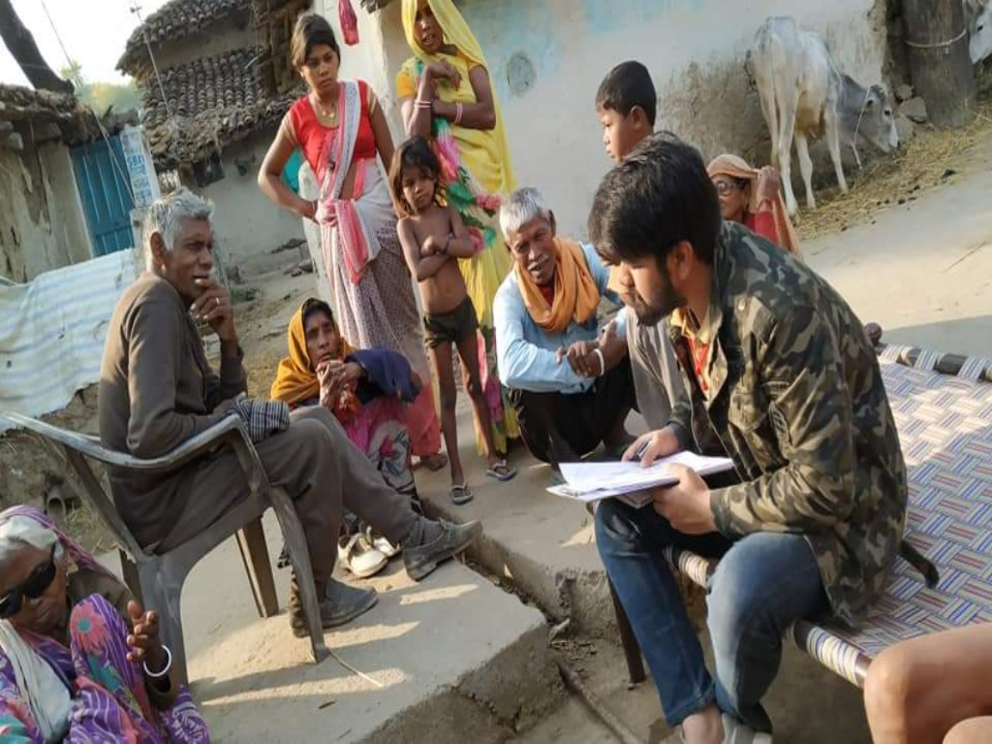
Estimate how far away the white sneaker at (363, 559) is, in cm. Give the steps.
Edge pixels: (342, 538), (381, 571)
True size parallel to the image plane ≈ 19.8 cm
Apparent size = √((381 − 342)² + (571 − 538)²) = 51 px
Focal length ≈ 840 px
Depth = focal length × true size ÷ apparent size = 840 × 19.8 ÷ 51 = 326.1 cm
